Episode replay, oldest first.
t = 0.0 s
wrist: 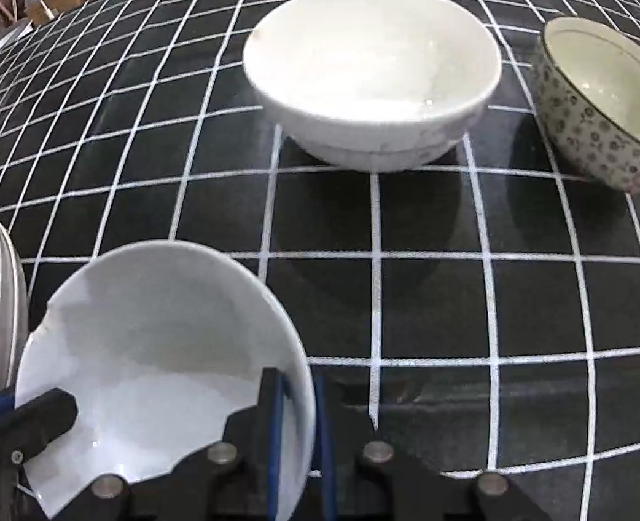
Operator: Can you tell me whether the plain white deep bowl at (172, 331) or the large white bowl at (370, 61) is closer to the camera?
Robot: the plain white deep bowl
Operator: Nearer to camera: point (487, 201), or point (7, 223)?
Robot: point (487, 201)
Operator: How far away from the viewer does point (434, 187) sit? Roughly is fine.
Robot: 17 cm
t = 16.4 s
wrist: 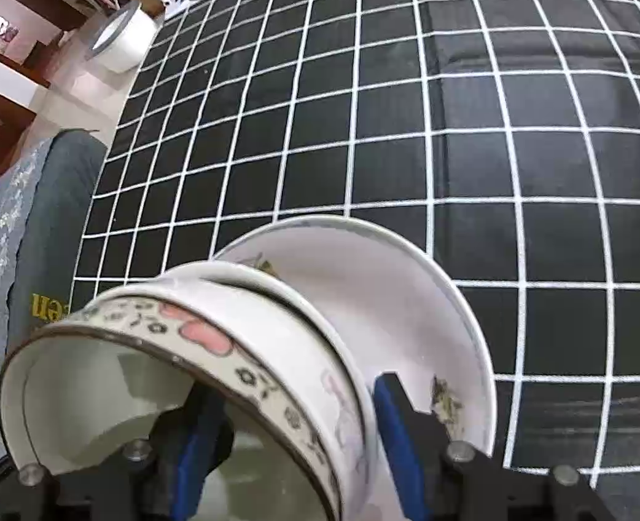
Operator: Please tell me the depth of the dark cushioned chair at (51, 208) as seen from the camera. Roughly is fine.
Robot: 49 cm
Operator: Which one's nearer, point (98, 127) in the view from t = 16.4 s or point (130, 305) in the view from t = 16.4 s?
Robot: point (130, 305) in the view from t = 16.4 s
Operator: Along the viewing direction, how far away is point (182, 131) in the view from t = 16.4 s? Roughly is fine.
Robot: 31 cm
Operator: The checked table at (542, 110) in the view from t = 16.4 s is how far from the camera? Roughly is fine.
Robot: 18 cm
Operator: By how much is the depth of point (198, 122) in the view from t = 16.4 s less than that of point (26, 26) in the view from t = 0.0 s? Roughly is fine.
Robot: 64 cm
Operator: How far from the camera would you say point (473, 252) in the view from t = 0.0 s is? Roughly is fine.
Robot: 15 cm
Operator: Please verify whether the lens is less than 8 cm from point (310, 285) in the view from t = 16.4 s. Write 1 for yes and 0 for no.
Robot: 0
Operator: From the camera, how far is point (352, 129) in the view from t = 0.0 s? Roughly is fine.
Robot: 12 cm
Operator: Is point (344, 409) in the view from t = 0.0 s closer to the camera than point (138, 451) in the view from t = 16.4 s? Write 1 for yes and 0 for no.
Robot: 0
